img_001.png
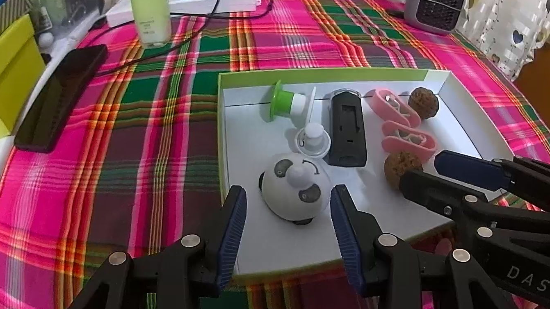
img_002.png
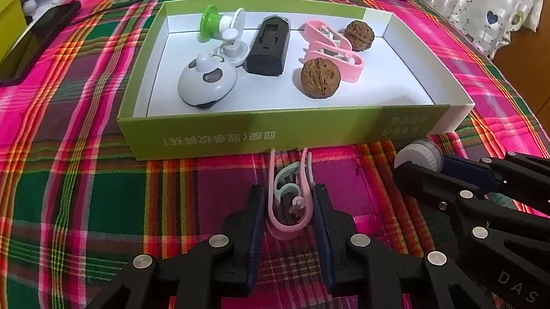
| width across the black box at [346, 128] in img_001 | 2.6 cm |
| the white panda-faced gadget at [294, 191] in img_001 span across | 4.2 cm |
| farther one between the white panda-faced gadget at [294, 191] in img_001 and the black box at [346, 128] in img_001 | the black box |
